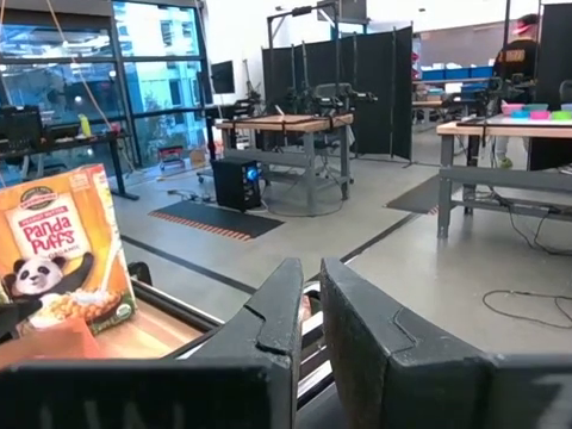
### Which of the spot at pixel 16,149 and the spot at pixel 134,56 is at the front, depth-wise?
Going with the spot at pixel 16,149.

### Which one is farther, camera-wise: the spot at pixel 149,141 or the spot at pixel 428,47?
The spot at pixel 428,47 is further away.

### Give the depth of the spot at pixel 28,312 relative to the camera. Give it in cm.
51 centimetres.

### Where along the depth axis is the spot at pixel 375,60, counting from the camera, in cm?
461 centimetres.

